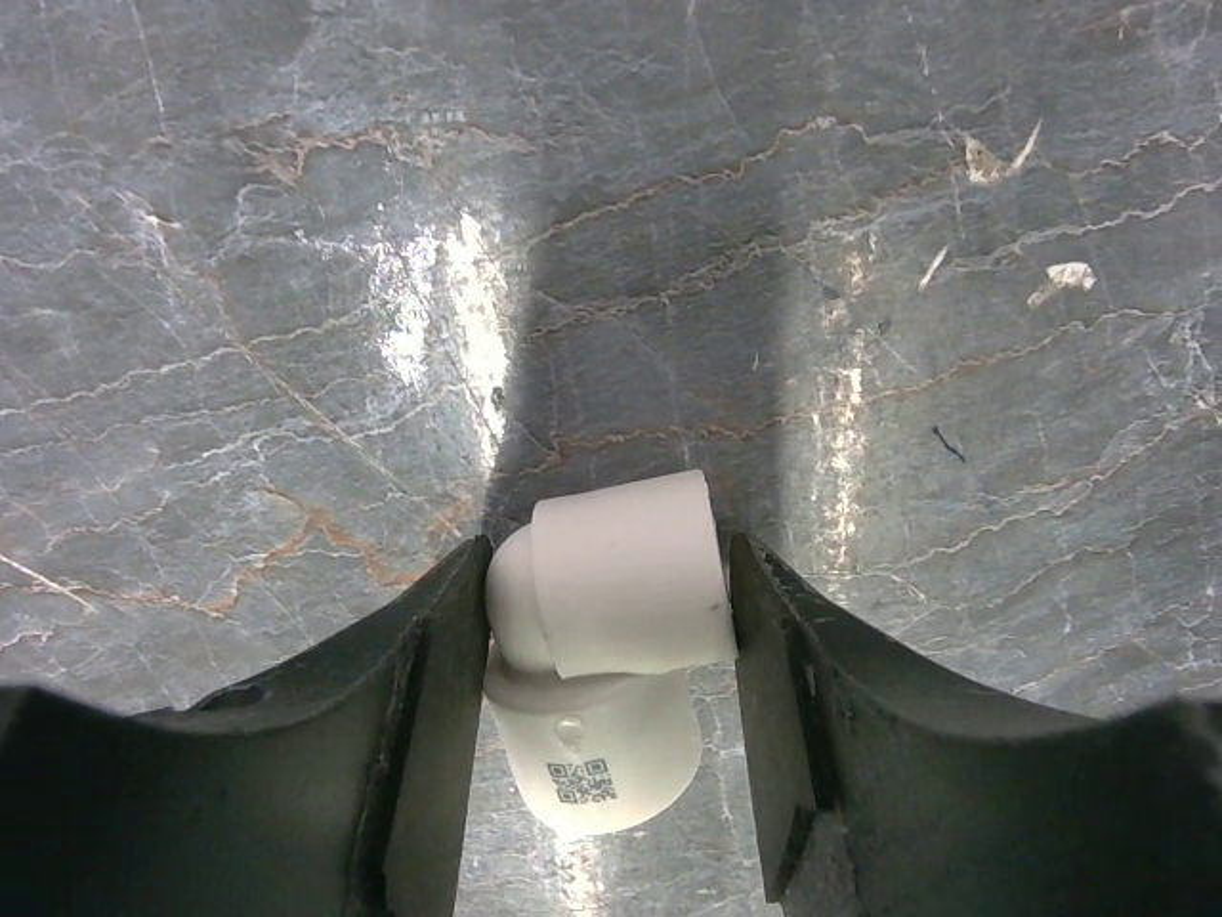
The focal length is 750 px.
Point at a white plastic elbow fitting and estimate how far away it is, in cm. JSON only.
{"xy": [608, 600], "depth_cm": 12.5}
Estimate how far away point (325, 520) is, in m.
0.15
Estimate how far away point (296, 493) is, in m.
0.15
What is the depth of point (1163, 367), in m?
0.13
